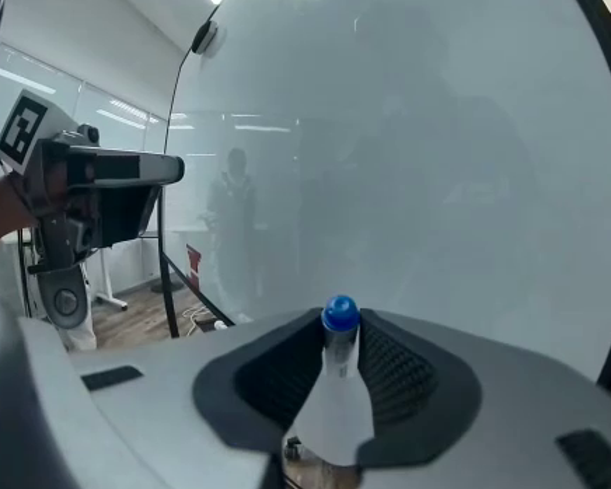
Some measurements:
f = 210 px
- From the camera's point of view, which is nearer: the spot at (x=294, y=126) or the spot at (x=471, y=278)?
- The spot at (x=471, y=278).
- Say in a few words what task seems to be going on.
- Writing on or wiping a whiteboard
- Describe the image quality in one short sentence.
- The image is wide-angle and a little soft, with reflections of ceiling lights visible.
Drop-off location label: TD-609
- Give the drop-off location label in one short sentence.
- The drop-off location label is TD-609.
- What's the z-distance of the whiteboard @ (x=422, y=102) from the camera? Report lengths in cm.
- 11.0 cm.
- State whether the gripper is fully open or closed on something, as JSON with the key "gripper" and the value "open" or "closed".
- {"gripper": "closed"}
